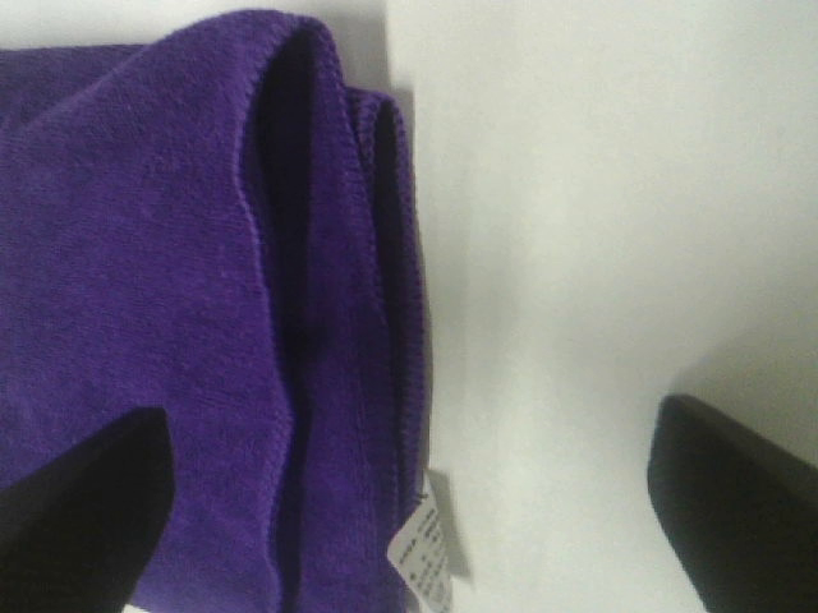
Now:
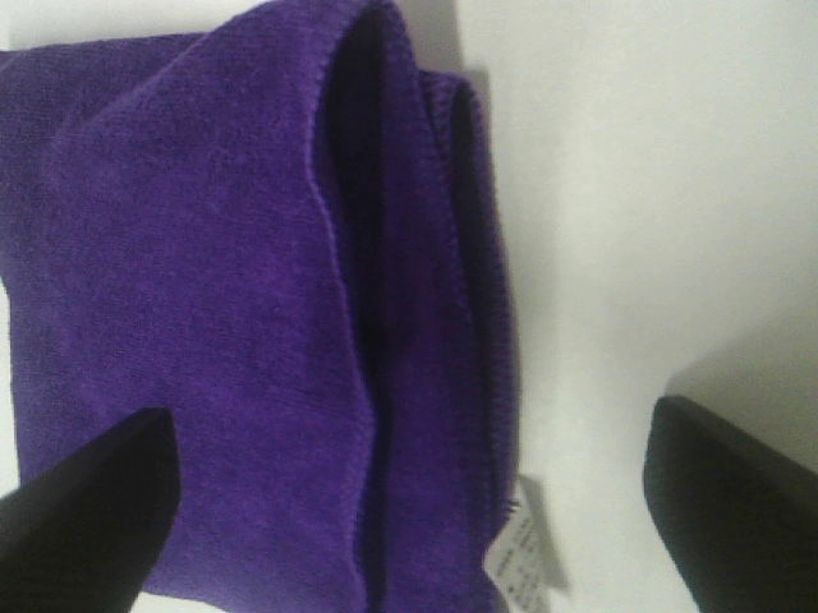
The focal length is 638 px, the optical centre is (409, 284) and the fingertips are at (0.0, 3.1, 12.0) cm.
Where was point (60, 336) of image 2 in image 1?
out of view
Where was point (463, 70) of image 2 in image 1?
[389, 88]
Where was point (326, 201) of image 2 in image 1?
[252, 207]
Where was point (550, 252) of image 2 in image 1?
[463, 260]
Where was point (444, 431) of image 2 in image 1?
[357, 428]
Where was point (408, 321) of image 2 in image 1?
[327, 323]
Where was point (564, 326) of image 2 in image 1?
[473, 329]
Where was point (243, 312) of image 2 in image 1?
[170, 315]
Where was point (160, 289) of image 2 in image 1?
[90, 292]
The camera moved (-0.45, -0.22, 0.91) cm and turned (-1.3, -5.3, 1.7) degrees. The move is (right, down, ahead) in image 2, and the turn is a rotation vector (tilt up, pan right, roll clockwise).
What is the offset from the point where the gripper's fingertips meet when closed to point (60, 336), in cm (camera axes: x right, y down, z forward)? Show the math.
In image 1: out of view, so can't triangulate
Estimated depth: about 19.8 cm
Right of the camera = (x - centre x) * depth / focal length = (60 - 409) * 19.8 / 638 = -10.8 cm
Down from the camera = (y - centre y) * depth / focal length = (336 - 284) * 19.8 / 638 = 1.6 cm
Offset = (right, down, depth) - fingertips = (-10.8, 1.6, 19.8) - (0.0, 3.1, 12.0) = (-10.8, -1.5, 7.8) cm
Between the fingers? no
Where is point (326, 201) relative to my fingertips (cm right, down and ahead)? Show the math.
In image 1: (252, 207)
Lens distortion: small
With the camera's turn undone = (252, 207) rotated by (1.3, 5.3, -1.7) degrees = (311, 198)
Shift in x = 311 - 326 = -15 px
Pixels from centre = 311 - 409 = -98 px
Depth = (focal length * move right - pixels from centre * move ahead) / shift = (638 * (-0.45) - (-98) * 0.91) / (-15) = (-287.1 - (-89.18)) / (-15) = -197.92 / (-15) = 13.2 cm
Right of the camera = (x - centre x) * depth / focal length = (326 - 409) * 13.2 / 638 = -1.7 cm
Down from the camera = (y - centre y) * depth / focal length = (201 - 284) * 13.2 / 638 = -1.7 cm
Offset = (right, down, depth) - fingertips = (-1.7, -1.7, 13.2) - (0.0, 3.1, 12.0) = (-1.7, -4.8, 1.2) cm
Between the fingers? no
